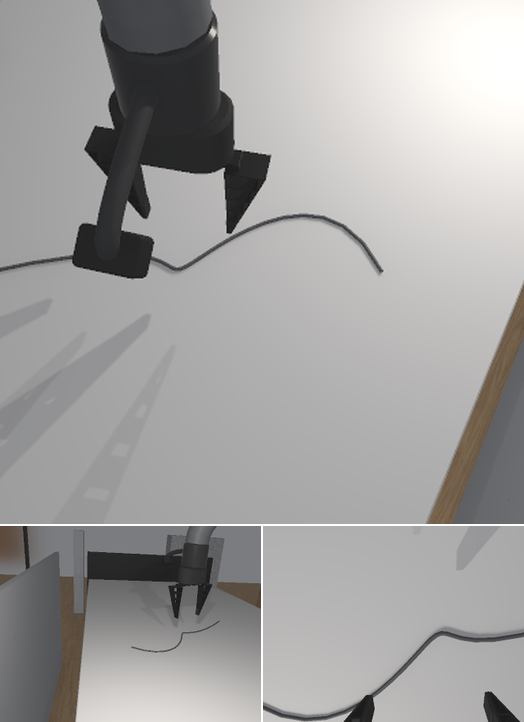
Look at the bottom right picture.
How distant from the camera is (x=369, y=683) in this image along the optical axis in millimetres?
258

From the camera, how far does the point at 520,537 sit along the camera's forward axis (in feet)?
0.637

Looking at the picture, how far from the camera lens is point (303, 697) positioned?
272 millimetres

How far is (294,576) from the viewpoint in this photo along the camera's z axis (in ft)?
0.732

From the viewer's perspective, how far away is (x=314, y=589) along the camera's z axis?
22.6 centimetres

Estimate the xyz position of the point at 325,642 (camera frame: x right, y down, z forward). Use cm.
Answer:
(-6.2, 1.8, 24.4)

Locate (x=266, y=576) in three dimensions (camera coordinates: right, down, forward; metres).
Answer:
(-0.101, -0.037, 0.225)

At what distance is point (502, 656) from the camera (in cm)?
23.4

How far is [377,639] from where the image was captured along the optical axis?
238 mm

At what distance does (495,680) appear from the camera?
0.804ft

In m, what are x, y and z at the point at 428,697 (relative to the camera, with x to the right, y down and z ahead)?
(0.037, 0.078, 0.260)

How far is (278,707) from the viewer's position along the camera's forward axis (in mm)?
279
